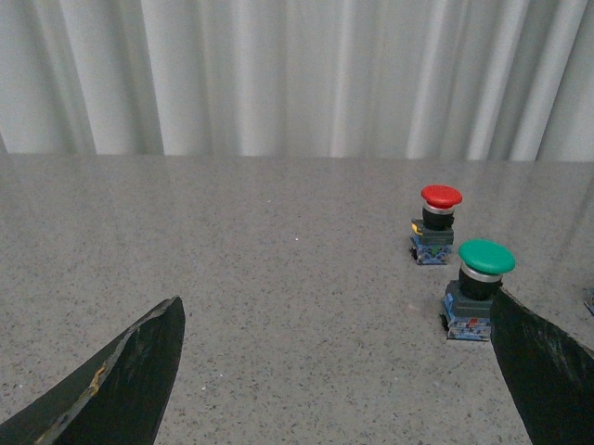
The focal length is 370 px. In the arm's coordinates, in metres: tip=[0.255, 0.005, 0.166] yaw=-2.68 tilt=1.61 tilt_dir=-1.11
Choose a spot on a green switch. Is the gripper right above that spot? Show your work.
Green switch: at (485, 258)
Spot straight below the gripper: below the picture
Error right in the picture ≈ 0.128 m
Error up in the picture ≈ 0.142 m
Picture right, in the arm's axes = (cos(yaw), sin(yaw)) = (cos(-2.68), sin(-2.68)) = (-0.895, -0.445)
Picture up, in the arm's axes = (-sin(yaw), cos(yaw)) = (0.445, -0.895)
Move = error right × picture right + error up × picture up = 0.128 × (-0.895, -0.445) + 0.142 × (0.445, -0.895) = (-0.051, -0.184) m
Goal = tip + move = (0.255, 0.005) + (-0.051, -0.184) = (0.204, -0.179) m
Length of the move = √((-0.051)² + (-0.184)²) = 0.191 m
Lined up (within 0.02 m)? 0.191 ≥ 0.02, so no
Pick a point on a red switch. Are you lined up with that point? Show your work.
Red switch: at (441, 196)
Spot straight below the gripper: below the picture
Error right in the picture ≈ 0.130 m
Error up in the picture ≈ 0.245 m
Picture right, in the arm's axes = (cos(yaw), sin(yaw)) = (cos(-2.68), sin(-2.68)) = (-0.895, -0.445)
Picture up, in the arm's axes = (-sin(yaw), cos(yaw)) = (0.445, -0.895)
Move = error right × picture right + error up × picture up = 0.130 × (-0.895, -0.445) + 0.245 × (0.445, -0.895) = (-0.007, -0.277) m
Goal = tip + move = (0.255, 0.005) + (-0.007, -0.277) = (0.248, -0.272) m
Length of the move = √((-0.007)² + (-0.277)²) = 0.277 m
Lined up (within 0.02 m)? 0.277 ≥ 0.02, so no
